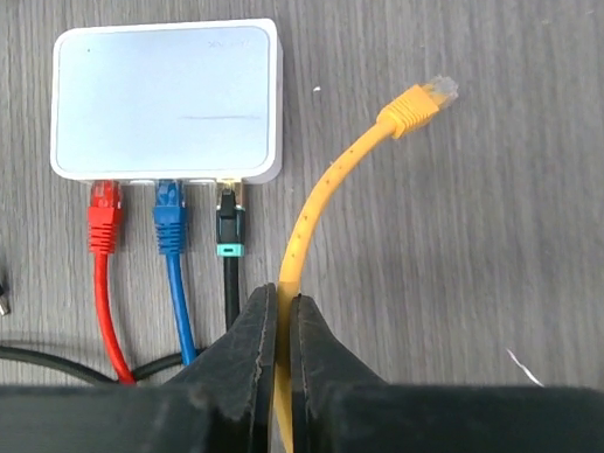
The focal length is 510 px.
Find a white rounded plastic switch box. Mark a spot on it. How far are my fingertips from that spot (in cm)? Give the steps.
Where the fingertips would meet: at (284, 303), depth ≈ 14.9 cm
White rounded plastic switch box: at (166, 91), depth ≈ 22.2 cm
Forward = object depth − fingertip depth = 22.2 − 14.9 = 7.3 cm
Right of the fingertips ≈ -5.4 cm
Down from the fingertips ≈ -8.5 cm
Total distance = √(forward² + right² + down²) = √(7.3² + (-5.4)² + (-8.5)²) = 12.4 cm
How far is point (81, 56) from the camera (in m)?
0.227
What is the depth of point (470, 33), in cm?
23.1
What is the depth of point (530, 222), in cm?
22.5
